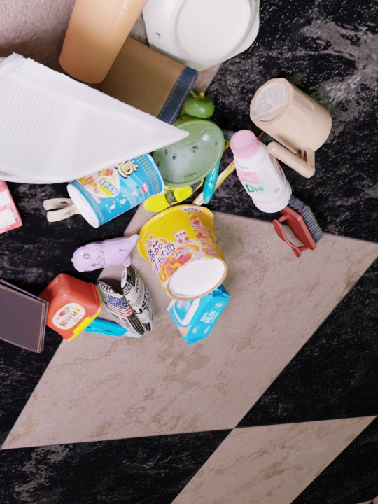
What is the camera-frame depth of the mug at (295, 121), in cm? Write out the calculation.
Edges: (254, 95), (322, 145)
True size across the view ≈ 12.8 cm
Size in the image = √((322 − 254)² + (145 − 95)²) = 84 px
Focal length ≈ 640 px
Depth = focal length × true size / size in the image = 640 × 12.8 / 84 = 97.5 cm
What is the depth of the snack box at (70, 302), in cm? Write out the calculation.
Edges: (92, 283), (49, 327)
True size across the view ≈ 10.2 cm
Size in the image = √((92 − 49)² + (327 − 283)²) = 62 px
Depth = focal length × true size / size in the image = 640 × 10.2 / 62 = 105.3 cm
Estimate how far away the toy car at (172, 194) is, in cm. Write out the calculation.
Edges: (143, 207), (203, 181)
True size across the view ≈ 10.3 cm
Size in the image = √((203 − 143)² + (207 − 181)²) = 65 px
Depth = focal length × true size / size in the image = 640 × 10.3 / 65 = 101.4 cm
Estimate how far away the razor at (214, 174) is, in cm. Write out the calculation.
Edges: (232, 130), (206, 204)
True size across the view ≈ 12.3 cm
Size in the image = √((232 − 206)² + (204 − 130)²) = 78 px
Depth = focal length × true size / size in the image = 640 × 12.3 / 78 = 100.9 cm
